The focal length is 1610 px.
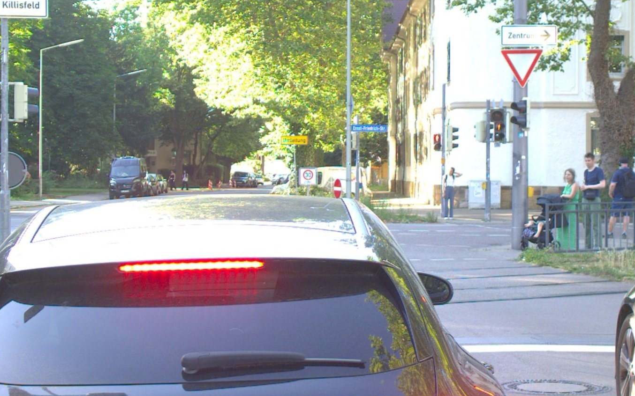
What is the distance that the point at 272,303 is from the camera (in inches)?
160

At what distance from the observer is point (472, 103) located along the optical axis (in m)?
58.8

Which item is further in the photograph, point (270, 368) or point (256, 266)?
point (256, 266)

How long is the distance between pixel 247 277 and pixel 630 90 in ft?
144

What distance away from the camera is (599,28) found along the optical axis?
48.2 metres

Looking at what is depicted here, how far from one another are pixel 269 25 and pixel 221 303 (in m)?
66.2

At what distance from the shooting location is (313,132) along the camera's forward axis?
67468mm

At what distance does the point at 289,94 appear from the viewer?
68.3 meters

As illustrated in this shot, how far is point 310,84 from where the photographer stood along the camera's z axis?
2555 inches

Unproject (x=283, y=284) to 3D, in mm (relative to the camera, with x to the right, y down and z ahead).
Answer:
(-87, 217, 4057)

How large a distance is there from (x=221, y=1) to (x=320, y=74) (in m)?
5.24

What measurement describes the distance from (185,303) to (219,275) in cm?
12

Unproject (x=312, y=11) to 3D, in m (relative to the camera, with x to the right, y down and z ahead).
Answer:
(-0.19, -7.12, 61.83)

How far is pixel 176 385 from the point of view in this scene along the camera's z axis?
3700 millimetres

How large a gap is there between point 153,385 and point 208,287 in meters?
0.42

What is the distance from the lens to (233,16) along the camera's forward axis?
2466 inches

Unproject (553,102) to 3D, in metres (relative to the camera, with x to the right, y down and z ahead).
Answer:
(8.57, -3.44, 58.60)

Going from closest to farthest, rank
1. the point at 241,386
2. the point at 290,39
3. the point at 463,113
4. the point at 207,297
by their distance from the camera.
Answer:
1. the point at 241,386
2. the point at 207,297
3. the point at 463,113
4. the point at 290,39

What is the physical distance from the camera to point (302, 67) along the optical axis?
65.0 meters

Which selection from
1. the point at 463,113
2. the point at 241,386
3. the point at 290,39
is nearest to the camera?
the point at 241,386

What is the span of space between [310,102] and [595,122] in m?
11.3

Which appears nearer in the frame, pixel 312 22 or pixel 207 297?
pixel 207 297
